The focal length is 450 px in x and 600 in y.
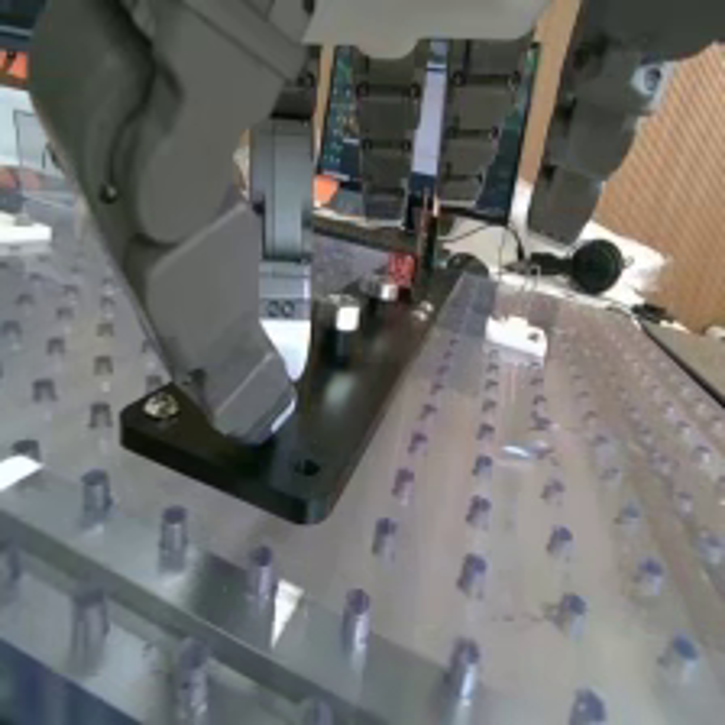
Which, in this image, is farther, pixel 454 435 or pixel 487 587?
pixel 454 435

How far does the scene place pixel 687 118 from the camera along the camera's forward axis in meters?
2.207

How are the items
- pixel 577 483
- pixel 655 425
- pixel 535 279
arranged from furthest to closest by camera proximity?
pixel 535 279 > pixel 655 425 > pixel 577 483

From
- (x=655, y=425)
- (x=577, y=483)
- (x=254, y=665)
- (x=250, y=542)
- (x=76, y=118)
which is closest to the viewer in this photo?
(x=76, y=118)

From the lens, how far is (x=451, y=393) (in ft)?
0.684

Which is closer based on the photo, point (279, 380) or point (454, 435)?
point (279, 380)

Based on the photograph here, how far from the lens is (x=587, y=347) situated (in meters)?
0.324

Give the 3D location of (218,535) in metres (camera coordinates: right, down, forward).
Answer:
(-0.037, 0.032, 0.109)

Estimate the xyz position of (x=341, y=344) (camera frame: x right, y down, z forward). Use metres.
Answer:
(-0.012, -0.006, 0.202)

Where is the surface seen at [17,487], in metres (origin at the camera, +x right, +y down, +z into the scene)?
(-0.088, 0.024, 0.110)

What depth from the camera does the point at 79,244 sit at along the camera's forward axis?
312 millimetres

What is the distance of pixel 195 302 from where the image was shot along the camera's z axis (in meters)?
0.074

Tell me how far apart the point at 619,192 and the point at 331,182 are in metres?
1.854

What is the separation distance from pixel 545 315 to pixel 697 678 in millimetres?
315

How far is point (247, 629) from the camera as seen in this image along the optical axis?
9.0 cm

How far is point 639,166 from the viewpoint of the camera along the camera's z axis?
229.8 centimetres

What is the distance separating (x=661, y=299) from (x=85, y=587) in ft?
9.336

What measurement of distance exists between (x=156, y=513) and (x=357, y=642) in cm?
5.7

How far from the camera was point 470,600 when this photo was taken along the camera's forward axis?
4.20 inches

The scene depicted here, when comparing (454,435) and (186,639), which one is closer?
(186,639)

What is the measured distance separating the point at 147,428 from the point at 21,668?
5.6 cm

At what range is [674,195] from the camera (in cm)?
228.7

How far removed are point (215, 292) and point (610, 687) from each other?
0.101m
